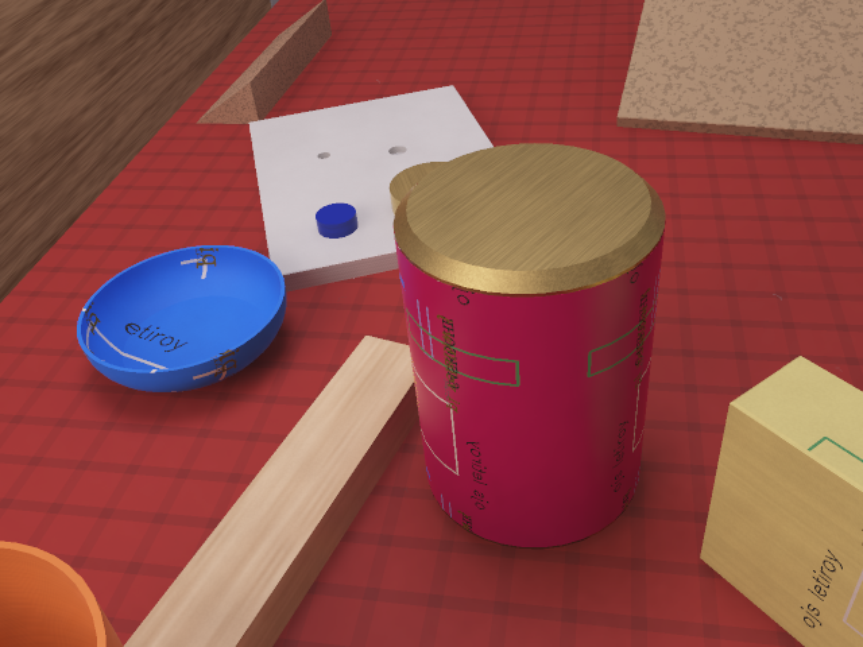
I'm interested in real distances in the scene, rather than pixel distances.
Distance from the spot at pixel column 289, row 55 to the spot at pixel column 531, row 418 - 43 centimetres
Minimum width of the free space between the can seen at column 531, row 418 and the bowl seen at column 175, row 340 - 8 centimetres
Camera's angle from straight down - 51 degrees
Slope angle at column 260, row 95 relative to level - 90 degrees
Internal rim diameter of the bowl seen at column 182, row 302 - 8 centimetres
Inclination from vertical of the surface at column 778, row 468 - 0 degrees
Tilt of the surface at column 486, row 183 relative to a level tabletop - 0 degrees
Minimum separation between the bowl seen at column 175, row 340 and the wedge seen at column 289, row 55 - 18 centimetres
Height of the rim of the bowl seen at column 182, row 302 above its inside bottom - 2 centimetres
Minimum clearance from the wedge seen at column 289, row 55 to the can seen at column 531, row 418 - 30 centimetres
